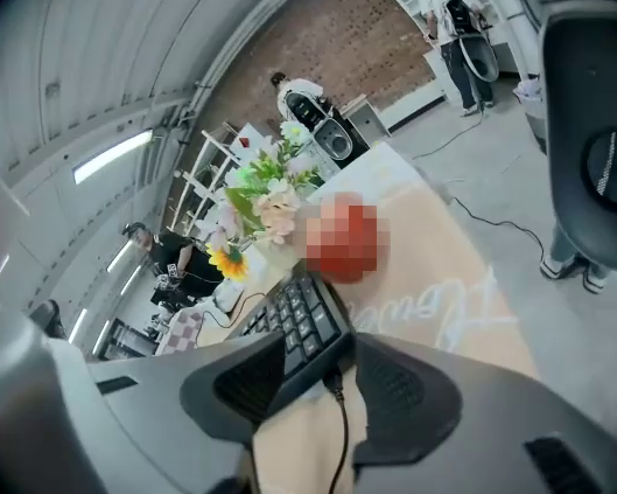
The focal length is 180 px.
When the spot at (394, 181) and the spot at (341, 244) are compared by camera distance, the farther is the spot at (394, 181).
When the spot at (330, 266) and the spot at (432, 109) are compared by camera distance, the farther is the spot at (432, 109).
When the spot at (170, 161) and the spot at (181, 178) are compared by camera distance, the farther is the spot at (181, 178).
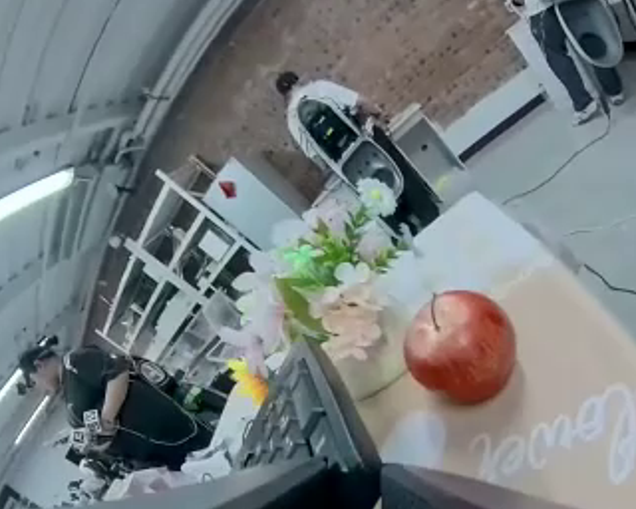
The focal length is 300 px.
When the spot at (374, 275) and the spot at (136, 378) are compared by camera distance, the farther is the spot at (136, 378).
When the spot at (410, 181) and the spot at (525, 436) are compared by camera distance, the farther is the spot at (410, 181).
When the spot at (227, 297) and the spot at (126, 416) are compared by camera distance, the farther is the spot at (227, 297).
